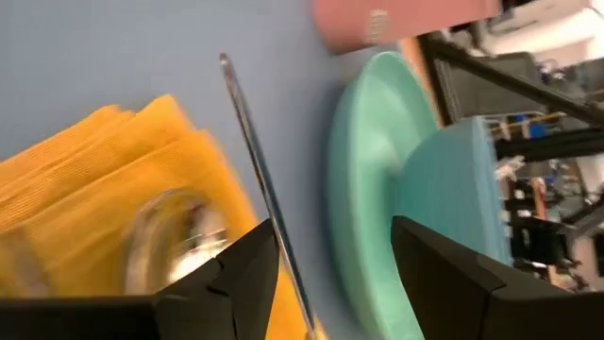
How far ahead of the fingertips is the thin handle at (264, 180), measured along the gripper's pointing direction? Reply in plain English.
About 2.1 inches along the axis.
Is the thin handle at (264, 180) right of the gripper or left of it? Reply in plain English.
Left, no doubt.
